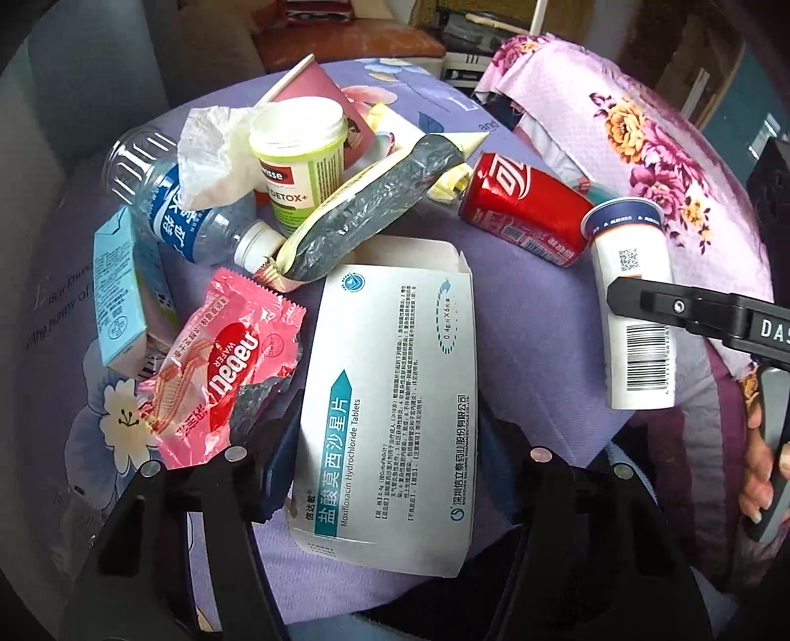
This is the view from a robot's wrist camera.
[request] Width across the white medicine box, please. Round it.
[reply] Around 6 cm.
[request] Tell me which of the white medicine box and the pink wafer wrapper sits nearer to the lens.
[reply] The white medicine box.
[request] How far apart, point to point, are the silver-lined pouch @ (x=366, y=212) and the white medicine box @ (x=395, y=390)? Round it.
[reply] Around 7 cm.
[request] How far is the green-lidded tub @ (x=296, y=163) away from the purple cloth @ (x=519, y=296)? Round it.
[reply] Around 16 cm.
